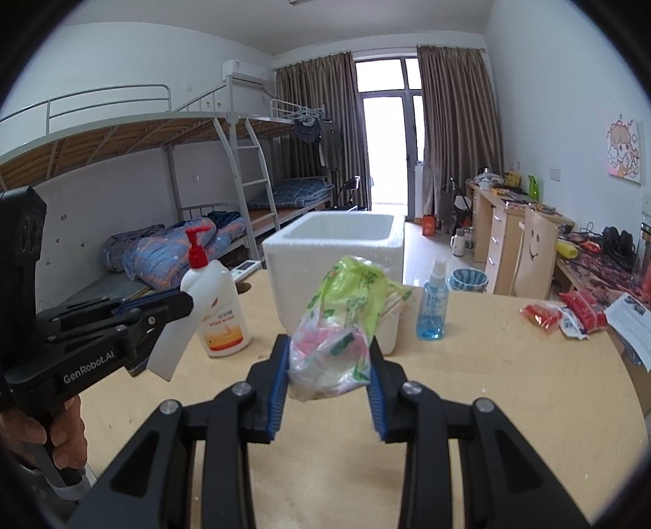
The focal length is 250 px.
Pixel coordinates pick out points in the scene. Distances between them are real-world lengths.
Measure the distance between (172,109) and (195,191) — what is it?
103.9 cm

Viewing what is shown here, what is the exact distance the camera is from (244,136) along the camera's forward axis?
2.689 m

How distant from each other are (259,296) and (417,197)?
11.126ft

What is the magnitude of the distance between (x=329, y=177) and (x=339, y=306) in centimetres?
366.2

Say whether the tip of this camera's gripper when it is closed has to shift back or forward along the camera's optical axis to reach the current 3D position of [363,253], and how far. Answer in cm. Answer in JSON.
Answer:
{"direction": "forward", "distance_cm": 13.9}

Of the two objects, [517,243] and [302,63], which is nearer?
[517,243]

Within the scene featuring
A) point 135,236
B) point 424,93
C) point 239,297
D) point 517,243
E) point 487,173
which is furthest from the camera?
point 424,93

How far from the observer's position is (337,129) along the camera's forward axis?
3.137m

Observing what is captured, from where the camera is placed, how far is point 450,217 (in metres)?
2.801

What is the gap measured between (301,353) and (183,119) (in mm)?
1857

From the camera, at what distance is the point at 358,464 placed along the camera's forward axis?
193mm

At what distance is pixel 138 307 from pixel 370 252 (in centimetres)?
22.3

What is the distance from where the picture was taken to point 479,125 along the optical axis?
2.361m

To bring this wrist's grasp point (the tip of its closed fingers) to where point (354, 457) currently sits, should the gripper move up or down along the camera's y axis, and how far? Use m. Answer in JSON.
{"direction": "down", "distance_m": 0.144}

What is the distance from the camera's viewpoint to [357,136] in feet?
10.378

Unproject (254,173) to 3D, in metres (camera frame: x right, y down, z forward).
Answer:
(-1.023, -1.498, 3.289)

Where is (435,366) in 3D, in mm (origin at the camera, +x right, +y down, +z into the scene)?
(148, 119, 298)

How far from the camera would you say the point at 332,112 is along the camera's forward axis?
3.076m

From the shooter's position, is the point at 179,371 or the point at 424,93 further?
the point at 424,93

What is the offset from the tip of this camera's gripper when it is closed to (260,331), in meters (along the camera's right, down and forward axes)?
(-0.112, 0.055, 0.276)

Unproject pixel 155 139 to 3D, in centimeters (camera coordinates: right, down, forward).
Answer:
(-149.5, -120.9, 156.2)

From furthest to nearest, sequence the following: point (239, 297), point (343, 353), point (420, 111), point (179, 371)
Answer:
point (420, 111) > point (239, 297) > point (179, 371) > point (343, 353)

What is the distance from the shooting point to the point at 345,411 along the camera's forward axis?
25.6 centimetres

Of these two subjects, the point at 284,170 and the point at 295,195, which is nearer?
the point at 295,195

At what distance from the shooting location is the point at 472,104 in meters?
2.269

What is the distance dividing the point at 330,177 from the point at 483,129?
232.9 centimetres

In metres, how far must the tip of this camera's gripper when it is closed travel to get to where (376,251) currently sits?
0.157
